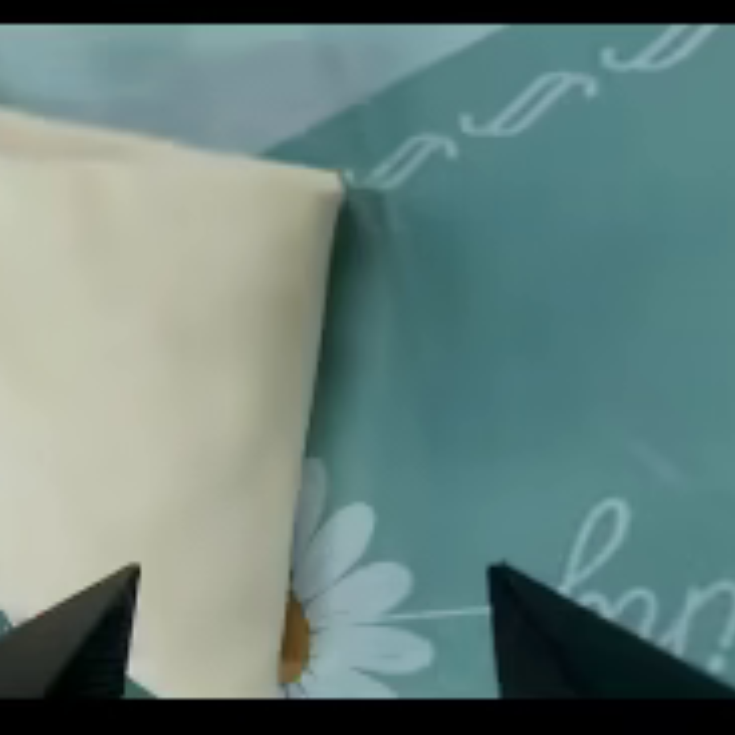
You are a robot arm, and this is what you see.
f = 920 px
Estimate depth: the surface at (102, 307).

~27.3 centimetres

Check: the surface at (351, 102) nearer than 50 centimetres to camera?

yes

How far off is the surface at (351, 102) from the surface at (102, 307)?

~9.6 centimetres

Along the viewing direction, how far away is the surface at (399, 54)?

~23.3 centimetres

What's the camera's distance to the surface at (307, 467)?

~27.5 centimetres

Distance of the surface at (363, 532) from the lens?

~26.6 centimetres

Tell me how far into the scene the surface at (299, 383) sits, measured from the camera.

~25.7 centimetres

